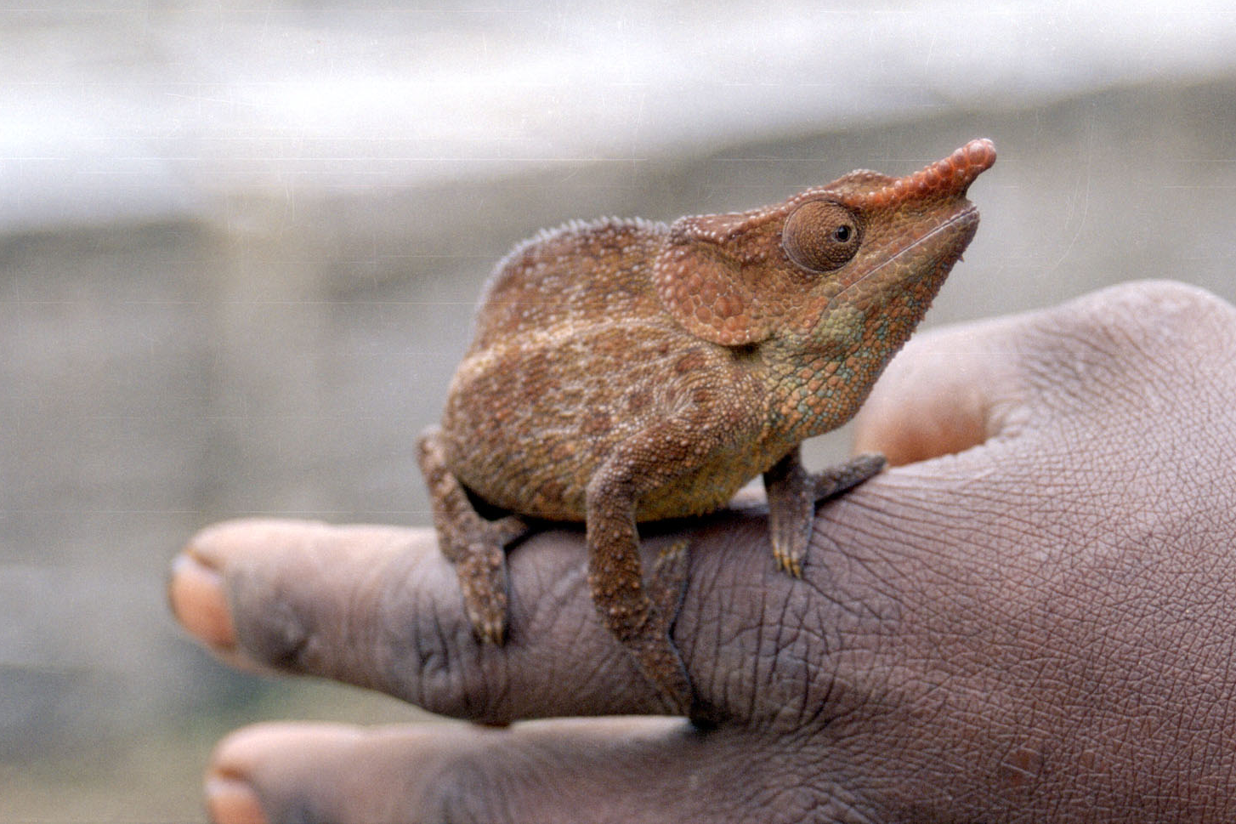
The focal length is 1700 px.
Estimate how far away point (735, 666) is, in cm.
17.3
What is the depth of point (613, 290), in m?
0.175
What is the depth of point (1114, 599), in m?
0.168
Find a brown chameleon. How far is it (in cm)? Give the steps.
Position in the image: (679, 379)
Edge pixels: (445, 545), (993, 159)
Apparent size = √((993 − 445)² + (545 − 159)²) = 670 px
Actual size ≈ 6.6 cm
Depth = focal length × actual size ÷ apparent size = 1700 × 6.6 ÷ 670 = 16.7 cm
